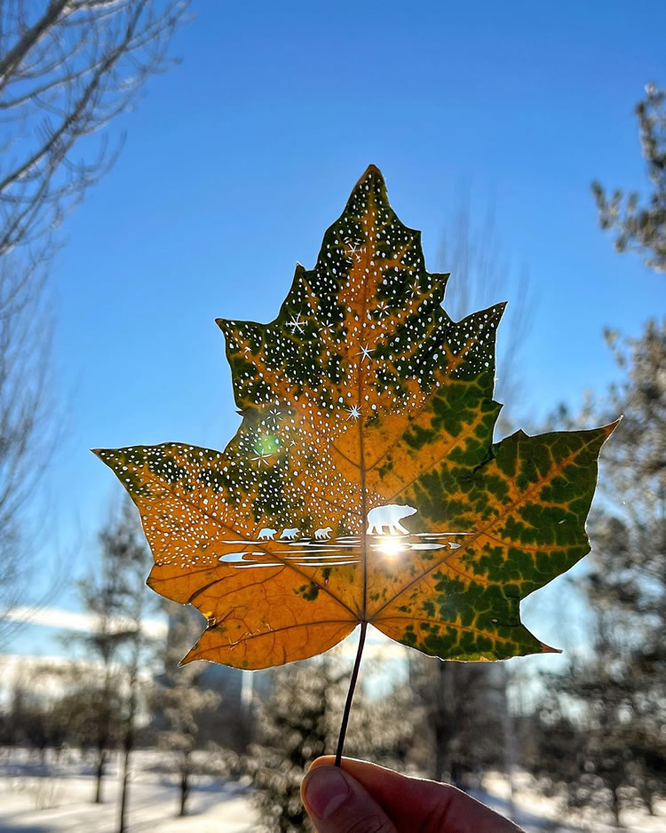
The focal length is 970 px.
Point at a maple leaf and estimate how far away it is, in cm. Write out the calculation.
Position in the image: (362, 472)
Edges: (249, 667), (447, 276)
Apparent span = √((447 - 249)² + (667 - 276)²) = 438 px
True span ≈ 12.6 cm
Depth = focal length × true span / apparent span = 970 × 12.6 / 438 = 27.9 cm
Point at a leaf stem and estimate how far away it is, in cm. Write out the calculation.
Position in the image: (351, 694)
Edges: (336, 765), (365, 622)
Apparent span = √((365 - 336)² + (765 - 622)²) = 146 px
True span ≈ 4.0 cm
Depth = focal length × true span / apparent span = 970 × 4.0 / 146 = 26.6 cm
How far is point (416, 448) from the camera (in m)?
0.279
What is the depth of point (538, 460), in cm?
27.2
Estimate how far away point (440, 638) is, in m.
0.276
